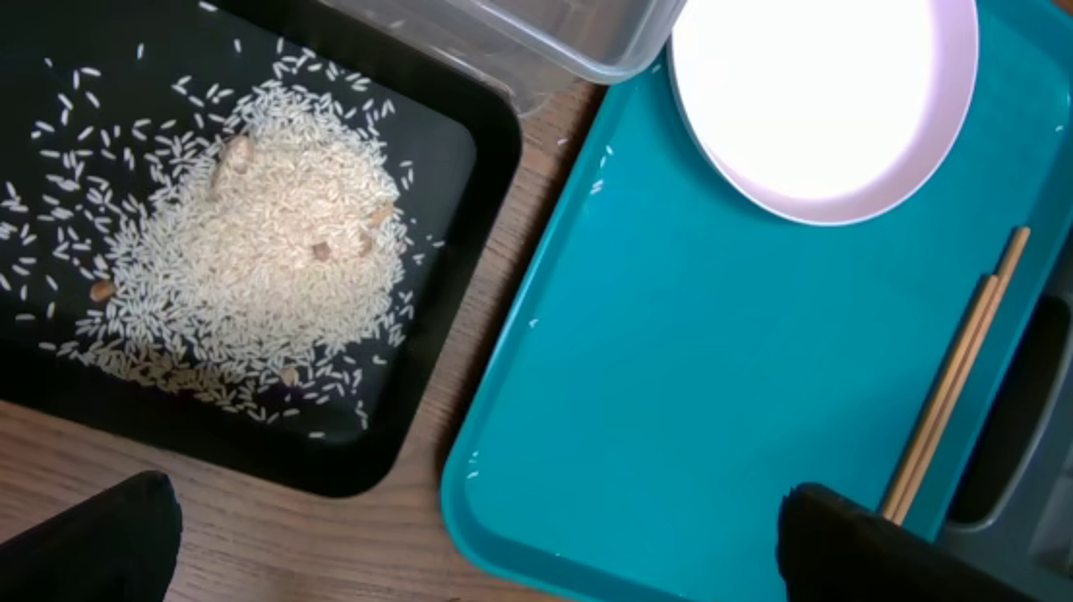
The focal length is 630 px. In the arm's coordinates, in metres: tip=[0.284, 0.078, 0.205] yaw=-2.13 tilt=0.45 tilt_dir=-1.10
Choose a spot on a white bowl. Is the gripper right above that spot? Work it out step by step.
White bowl: pixel (826, 37)
Where the gripper would land: (372, 323)
Offset right in the picture ≈ 0.246 m
Offset up in the picture ≈ 0.153 m
Picture right, in the arm's axes = (cos(yaw), sin(yaw)) = (cos(-2.13), sin(-2.13)) = (-0.531, -0.848)
Picture up, in the arm's axes = (-sin(yaw), cos(yaw)) = (0.848, -0.531)
Move = offset right × picture right + offset up × picture up = 0.246 × (-0.531, -0.848) + 0.153 × (0.848, -0.531) = (-0.001, -0.290) m
Target = tip + move = (0.284, 0.078) + (-0.001, -0.290) = (0.283, -0.212) m
Distance to move = √((-0.001)² + (-0.290)²) = 0.290 m
Lined up (within 0.02 m)? 0.290 ≥ 0.02, so no
